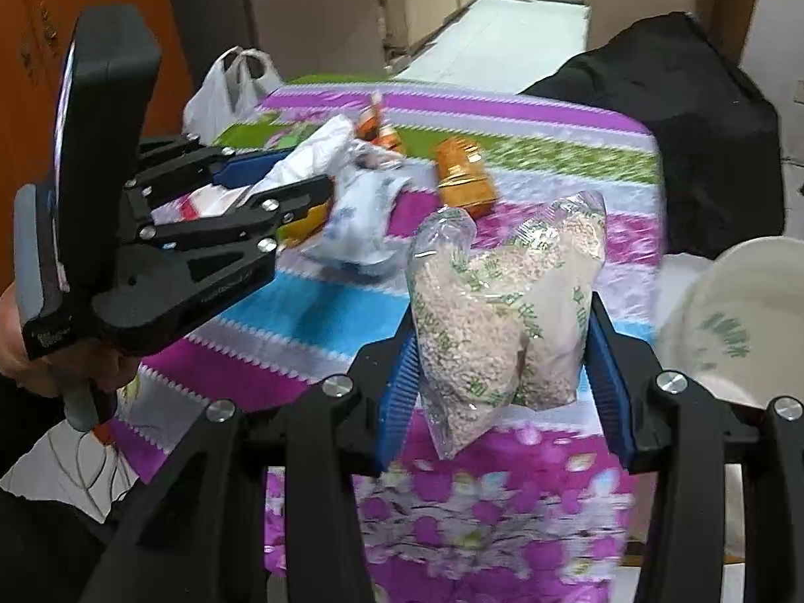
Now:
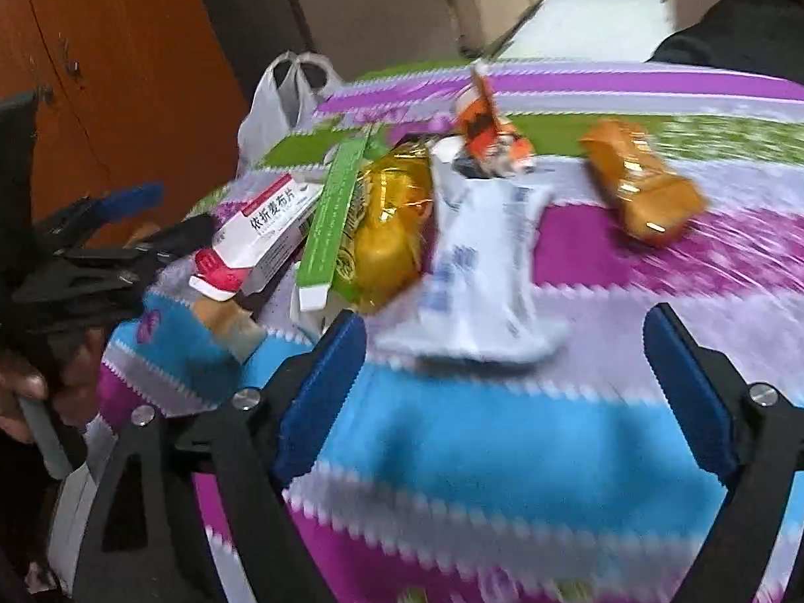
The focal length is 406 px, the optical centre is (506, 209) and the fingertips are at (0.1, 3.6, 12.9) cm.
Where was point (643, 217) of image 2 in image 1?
[453, 201]
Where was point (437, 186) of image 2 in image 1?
[338, 173]
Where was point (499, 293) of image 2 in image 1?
[364, 233]
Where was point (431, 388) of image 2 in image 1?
[325, 287]
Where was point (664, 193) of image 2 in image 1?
[467, 187]
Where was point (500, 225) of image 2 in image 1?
[370, 197]
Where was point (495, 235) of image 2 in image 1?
[366, 202]
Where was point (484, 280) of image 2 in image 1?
[357, 225]
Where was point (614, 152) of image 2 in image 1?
[447, 159]
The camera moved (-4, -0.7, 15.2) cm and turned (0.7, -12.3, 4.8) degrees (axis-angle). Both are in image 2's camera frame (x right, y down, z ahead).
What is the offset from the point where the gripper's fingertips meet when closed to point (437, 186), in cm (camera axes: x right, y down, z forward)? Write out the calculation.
In image 1: (338, 173)
Lens distortion: small
With the camera's turn undone = (338, 173) rotated by (-0.7, 12.3, -4.8) degrees = (431, 190)
Disparity in x = 431 - 437 = -6 px, too small to triangulate
Depth ≈ 22.1 cm
Right of the camera = (x - centre x) × depth / focal length = (437 - 506) × 22.1 / 406 = -3.8 cm
Down from the camera = (y - centre y) × depth / focal length = (186 - 209) × 22.1 / 406 = -1.3 cm
From the fingertips = (right, down, depth) - fingertips = (-3.8, -1.3, 22.1) - (0.1, 3.6, 12.9) = (-3.9, -4.9, 9.2) cm
Between the fingers? no
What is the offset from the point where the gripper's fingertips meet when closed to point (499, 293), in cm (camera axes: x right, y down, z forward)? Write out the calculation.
In image 1: (364, 233)
Lens distortion: small
With the camera's turn undone = (364, 233) rotated by (-0.7, 12.3, -4.8) degrees = (459, 244)
Disparity in y = 244 - 293 = -49 px
Pixels from centre = 244 - 209 = 35 px
Depth = (focal length × move down - pixels from centre × move ahead) / disparity = (406 × (-0.7) - 35 × 15.2) / (-49) = (-284.2 - 532) / (-49) = -816.2 / (-49) = 16.7 cm
Right of the camera = (x - centre x) × depth / focal length = (499 - 506) × 16.7 / 406 = -0.3 cm
Down from the camera = (y - centre y) × depth / focal length = (293 - 209) × 16.7 / 406 = 3.5 cm
From the fingertips = (right, down, depth) - fingertips = (-0.3, 3.5, 16.7) - (0.1, 3.6, 12.9) = (-0.4, -0.1, 3.8) cm
Between the fingers? no
